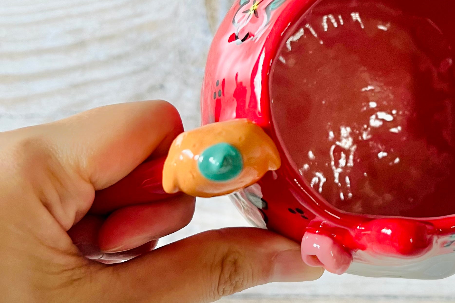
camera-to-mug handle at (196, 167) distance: 26cm.
